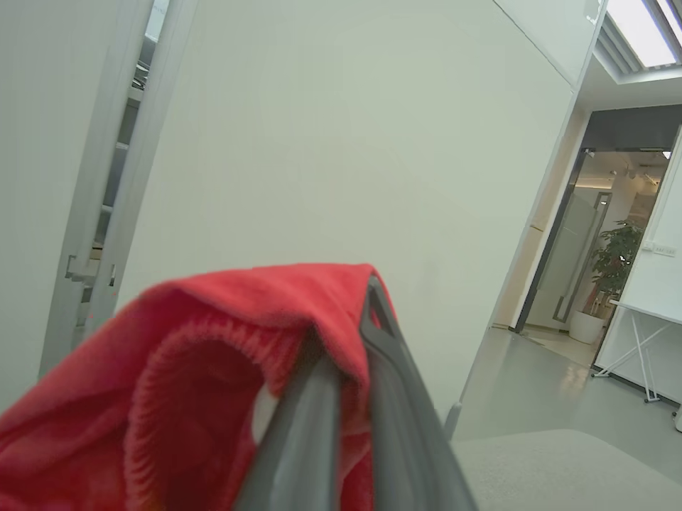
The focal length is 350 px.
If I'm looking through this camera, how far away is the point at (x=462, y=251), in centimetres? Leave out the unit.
88.9

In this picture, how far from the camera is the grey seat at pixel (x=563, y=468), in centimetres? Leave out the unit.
57.2

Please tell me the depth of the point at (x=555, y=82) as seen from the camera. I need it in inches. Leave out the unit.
35.9

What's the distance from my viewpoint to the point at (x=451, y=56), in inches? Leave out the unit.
28.5

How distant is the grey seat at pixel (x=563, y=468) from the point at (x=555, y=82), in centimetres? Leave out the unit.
91.4

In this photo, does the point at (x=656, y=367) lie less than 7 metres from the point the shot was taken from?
Yes.

